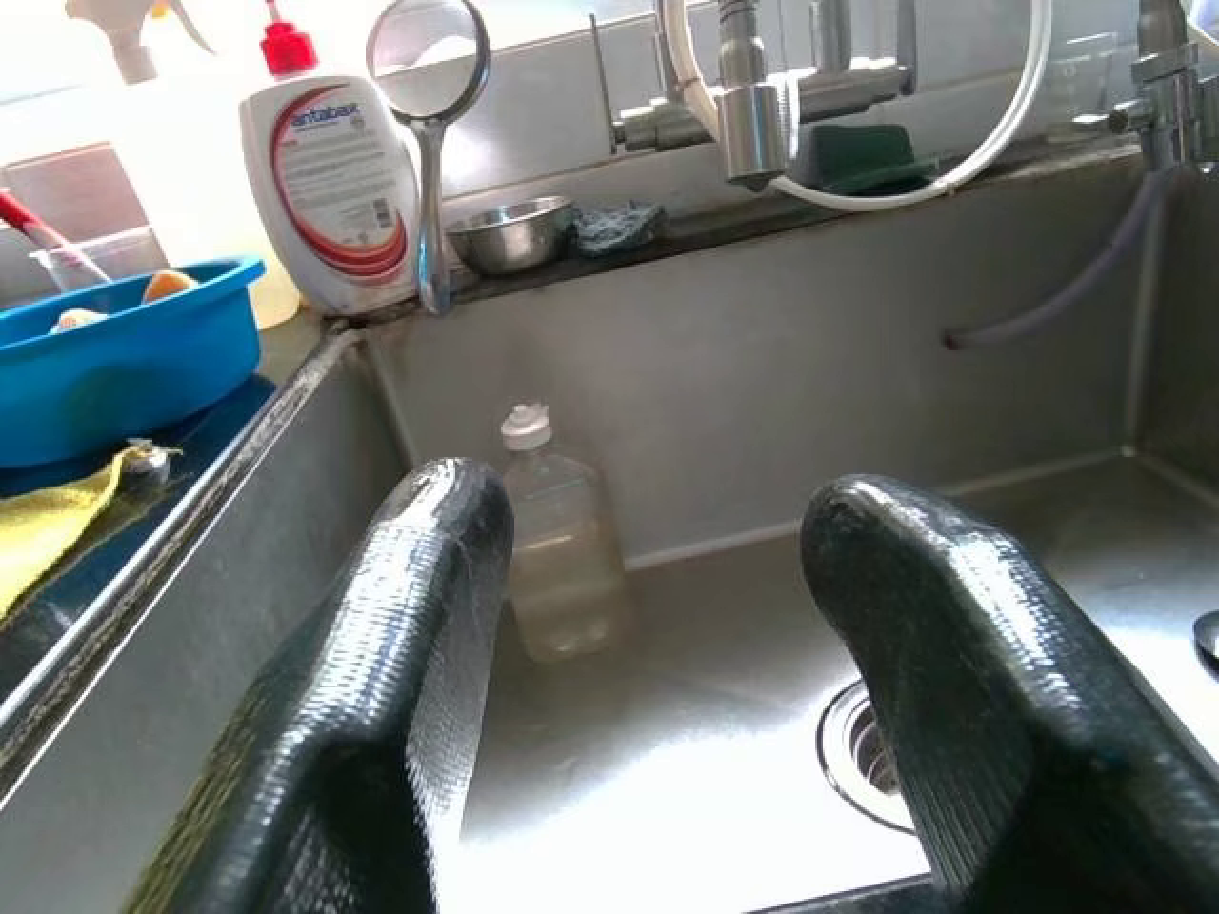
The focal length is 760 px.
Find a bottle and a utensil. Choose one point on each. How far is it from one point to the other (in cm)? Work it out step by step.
Bottle: pixel (568, 591), depth ~ 50.3 cm
Utensil: pixel (505, 238), depth ~ 47.3 cm
Offset across the image ~ 22.8 cm
Depth offset = 50.3 - 47.3 = 3.0 cm
Straight-line distance = sqrt(offset across the image**2 + depth offset**2) = sqrt(22.8**2 + 3.0**2) = 23.0 cm
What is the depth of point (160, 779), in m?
0.206
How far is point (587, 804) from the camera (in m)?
0.415
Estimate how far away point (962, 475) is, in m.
0.582
